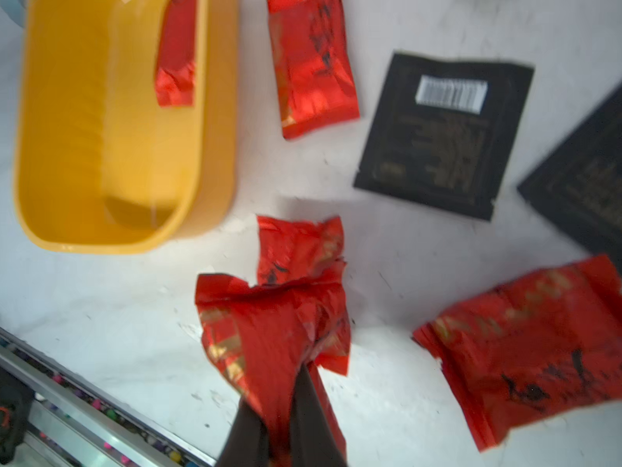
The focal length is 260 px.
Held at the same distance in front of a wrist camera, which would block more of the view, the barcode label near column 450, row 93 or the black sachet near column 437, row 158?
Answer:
The black sachet
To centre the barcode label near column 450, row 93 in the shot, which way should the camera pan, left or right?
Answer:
Right
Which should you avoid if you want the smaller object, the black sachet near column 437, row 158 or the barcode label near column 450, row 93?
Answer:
The black sachet
